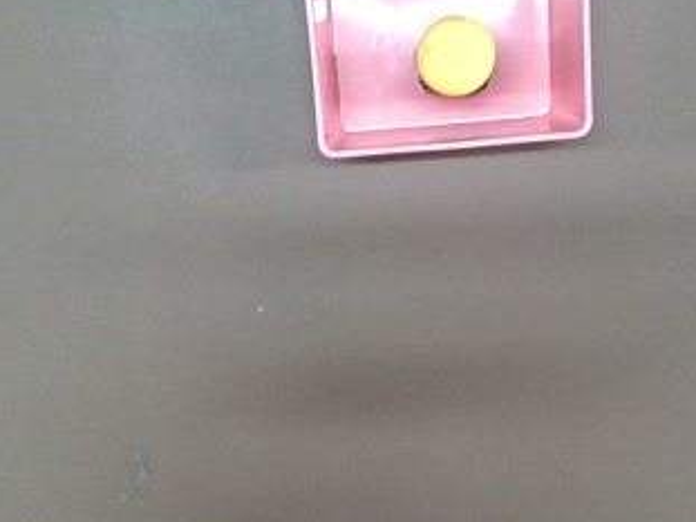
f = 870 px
[INFO] the yellow button distance from lens: 43.2 centimetres
[INFO] the yellow button grasp width: 3.9 centimetres
